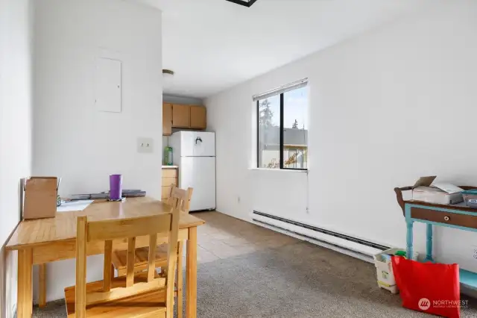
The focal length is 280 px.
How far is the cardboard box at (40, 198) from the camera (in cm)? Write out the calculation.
Endpoints: (39, 176), (39, 218)
True size ≈ 24.1 cm
Size in pixels = 218 − 176 = 42 px
Depth = focal length × true size / size in pixels = 280 × 24.1 / 42 = 160.7 cm
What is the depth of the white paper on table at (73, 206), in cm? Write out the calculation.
Endpoints: (56, 210), (93, 200)
True size ≈ 26.1 cm
Size in pixels = √((93 − 56)² + (210 − 200)²) = 38 px
Depth = focal length × true size / size in pixels = 280 × 26.1 / 38 = 192.3 cm
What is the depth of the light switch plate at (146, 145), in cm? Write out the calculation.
Endpoints: (136, 144), (153, 144)
True size ≈ 14.5 cm
Size in pixels = 153 − 136 = 17 px
Depth = focal length × true size / size in pixels = 280 × 14.5 / 17 = 238.8 cm
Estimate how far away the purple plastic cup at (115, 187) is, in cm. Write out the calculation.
Endpoints: (115, 174), (115, 200)
True size ≈ 19.8 cm
Size in pixels = 200 − 174 = 26 px
Depth = focal length × true size / size in pixels = 280 × 19.8 / 26 = 213.2 cm
